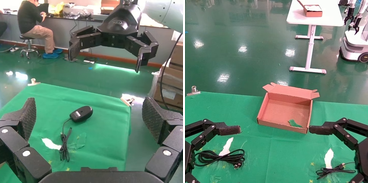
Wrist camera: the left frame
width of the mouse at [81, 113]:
62 mm
